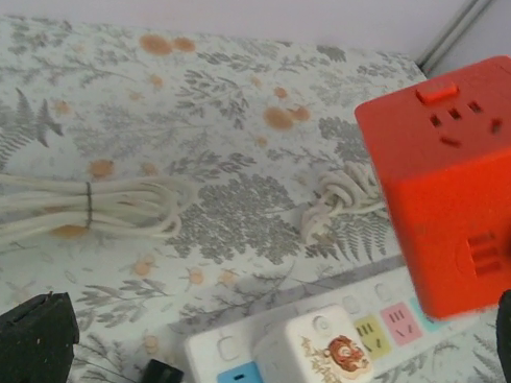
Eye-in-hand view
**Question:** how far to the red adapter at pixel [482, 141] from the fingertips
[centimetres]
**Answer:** 7.3 centimetres

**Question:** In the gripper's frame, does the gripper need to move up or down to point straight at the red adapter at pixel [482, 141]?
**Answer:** up

